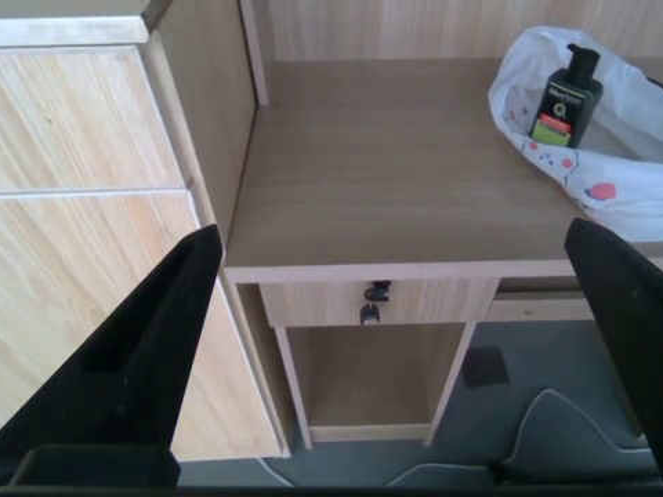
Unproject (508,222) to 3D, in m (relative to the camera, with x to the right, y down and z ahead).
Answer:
(0.216, -0.030, 0.538)

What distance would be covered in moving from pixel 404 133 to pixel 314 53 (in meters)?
0.252

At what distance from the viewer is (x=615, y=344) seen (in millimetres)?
102

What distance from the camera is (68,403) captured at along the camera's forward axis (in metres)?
0.076

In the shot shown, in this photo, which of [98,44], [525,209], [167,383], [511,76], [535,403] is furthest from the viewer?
[535,403]

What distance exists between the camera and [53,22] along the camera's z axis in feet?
1.022

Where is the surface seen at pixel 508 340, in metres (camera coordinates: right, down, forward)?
(0.480, 0.249, 1.185)

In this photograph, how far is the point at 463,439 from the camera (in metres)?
1.044

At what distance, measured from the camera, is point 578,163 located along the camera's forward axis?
19.72 inches

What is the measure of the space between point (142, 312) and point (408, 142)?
1.933 ft

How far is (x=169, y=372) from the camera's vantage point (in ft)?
0.323

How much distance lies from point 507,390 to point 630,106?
0.757m

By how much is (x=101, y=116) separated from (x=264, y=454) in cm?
80.7

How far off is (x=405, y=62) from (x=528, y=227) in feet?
1.332

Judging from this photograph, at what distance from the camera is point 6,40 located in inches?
12.64

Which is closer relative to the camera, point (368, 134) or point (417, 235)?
point (417, 235)

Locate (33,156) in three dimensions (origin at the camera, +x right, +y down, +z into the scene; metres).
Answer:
(-0.250, -0.077, 0.391)

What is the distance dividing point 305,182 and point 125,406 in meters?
0.526

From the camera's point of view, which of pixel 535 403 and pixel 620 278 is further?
pixel 535 403

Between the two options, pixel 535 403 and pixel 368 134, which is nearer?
pixel 368 134

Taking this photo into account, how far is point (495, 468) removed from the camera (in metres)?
1.001

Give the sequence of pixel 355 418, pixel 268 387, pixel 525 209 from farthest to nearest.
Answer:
pixel 355 418 > pixel 268 387 > pixel 525 209

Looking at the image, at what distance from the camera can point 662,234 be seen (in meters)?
0.499
